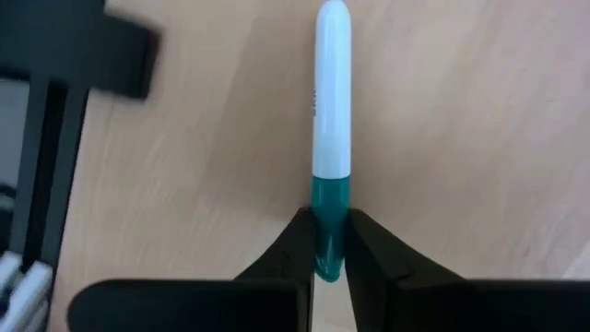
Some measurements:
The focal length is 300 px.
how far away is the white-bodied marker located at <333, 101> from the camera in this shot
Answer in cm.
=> 7.4
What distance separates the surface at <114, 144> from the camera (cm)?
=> 8.1
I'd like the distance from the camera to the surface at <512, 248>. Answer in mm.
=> 91
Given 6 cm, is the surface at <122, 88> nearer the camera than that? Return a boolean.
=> false
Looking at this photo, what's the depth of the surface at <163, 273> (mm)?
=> 94
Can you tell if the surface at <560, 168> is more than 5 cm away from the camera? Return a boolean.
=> true
